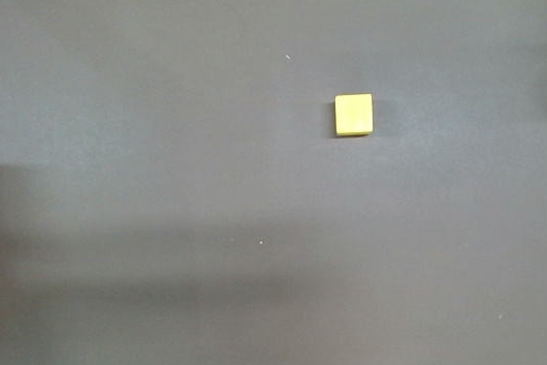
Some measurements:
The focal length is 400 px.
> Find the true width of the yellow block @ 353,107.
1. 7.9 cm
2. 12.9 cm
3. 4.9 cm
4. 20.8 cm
3.
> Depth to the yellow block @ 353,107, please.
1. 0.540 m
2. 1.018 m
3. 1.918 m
1.
